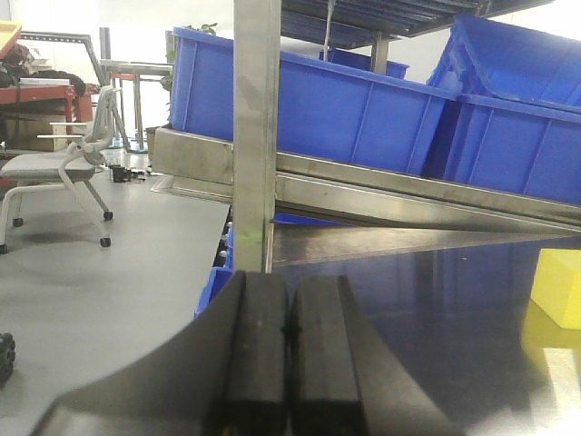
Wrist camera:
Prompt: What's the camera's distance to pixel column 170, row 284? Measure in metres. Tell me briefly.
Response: Roughly 2.08 m.

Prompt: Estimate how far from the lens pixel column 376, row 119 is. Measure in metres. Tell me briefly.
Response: Somewhere near 0.75 m.

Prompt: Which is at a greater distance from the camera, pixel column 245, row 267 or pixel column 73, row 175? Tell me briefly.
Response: Pixel column 73, row 175 is further.

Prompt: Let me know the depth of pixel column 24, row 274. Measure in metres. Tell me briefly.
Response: Approximately 2.11 m.

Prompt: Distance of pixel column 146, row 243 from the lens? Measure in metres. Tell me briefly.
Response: About 2.53 m.

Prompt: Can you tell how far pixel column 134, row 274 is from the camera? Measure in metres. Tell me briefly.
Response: Somewhere near 2.16 m.

